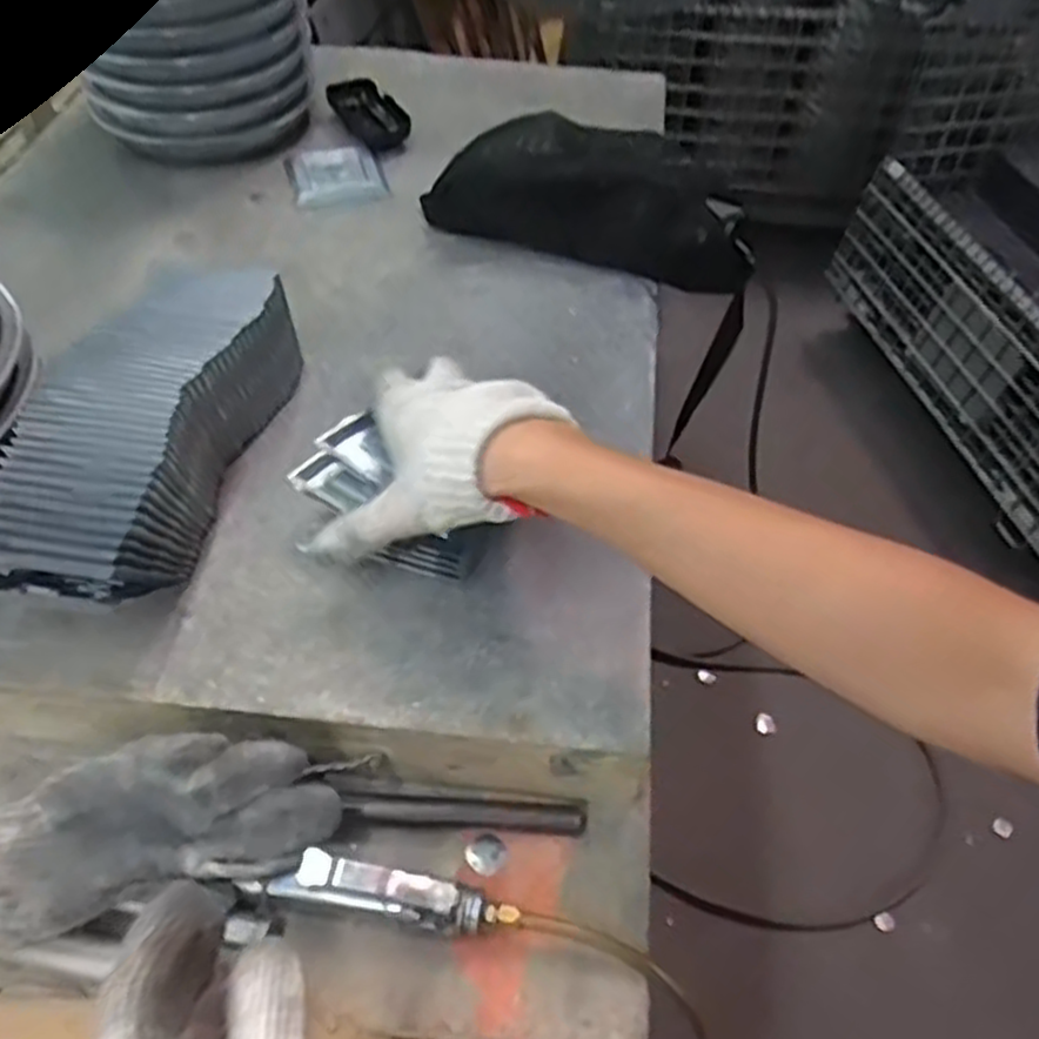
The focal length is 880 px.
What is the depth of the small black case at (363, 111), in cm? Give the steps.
Edge pixels: (331, 84), (401, 146)
Physical size ≈ 9.8 cm
Size in pixels = √((401 − 331)² + (146 − 84)²) = 94 px
Distance = focal length × physical size / size in pixels = 880 × 9.8 / 94 = 91.7 cm
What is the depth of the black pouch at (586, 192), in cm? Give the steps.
Edge pixels: (430, 187), (751, 265)
Physical size ≈ 29.1 cm
Size in pixels = √((751 − 430)² + (265 − 187)²) = 330 px
Distance = focal length × physical size / size in pixels = 880 × 29.1 / 330 = 77.6 cm
